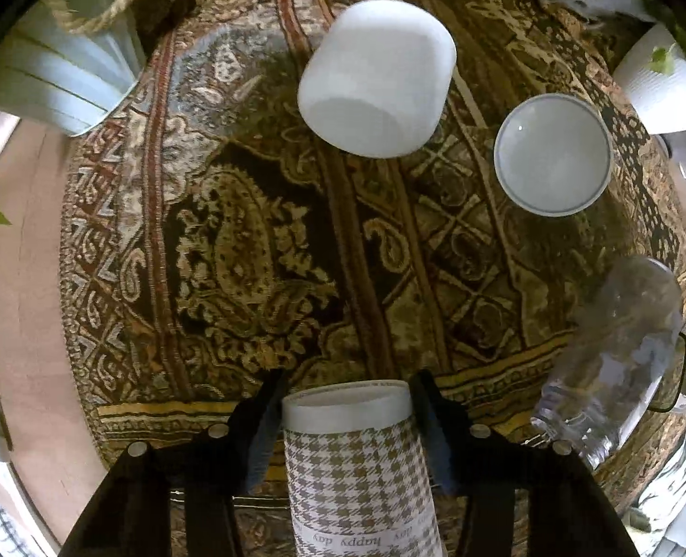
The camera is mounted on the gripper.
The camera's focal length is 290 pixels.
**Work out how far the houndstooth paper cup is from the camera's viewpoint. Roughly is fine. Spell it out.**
eight centimetres

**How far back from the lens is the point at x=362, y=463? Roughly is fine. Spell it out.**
eight centimetres

